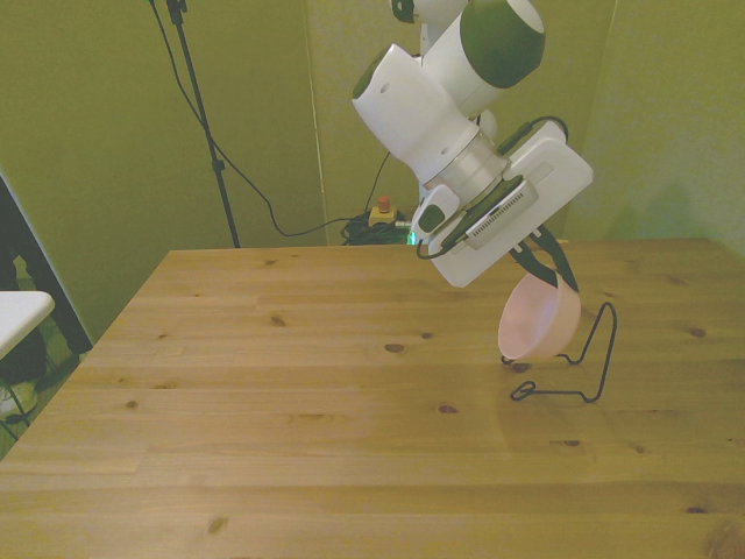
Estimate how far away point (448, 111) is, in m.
0.472
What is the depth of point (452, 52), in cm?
48.7
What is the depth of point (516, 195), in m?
0.507
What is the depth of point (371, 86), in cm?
46.4
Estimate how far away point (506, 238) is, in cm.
52.3
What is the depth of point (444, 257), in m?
0.541
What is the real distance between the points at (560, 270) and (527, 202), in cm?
9.5
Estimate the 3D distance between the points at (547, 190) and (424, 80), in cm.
17.5
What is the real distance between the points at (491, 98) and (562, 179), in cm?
12.0
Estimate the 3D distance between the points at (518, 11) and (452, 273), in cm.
27.6
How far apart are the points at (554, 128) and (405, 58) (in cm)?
17.3
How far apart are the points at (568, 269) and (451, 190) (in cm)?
17.3
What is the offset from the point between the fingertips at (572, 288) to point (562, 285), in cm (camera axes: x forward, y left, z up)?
-1.1, 1.6, 0.3
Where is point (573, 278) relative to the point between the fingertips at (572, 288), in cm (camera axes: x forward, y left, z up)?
-1.6, 0.5, 1.1
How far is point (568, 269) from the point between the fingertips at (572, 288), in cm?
3.2
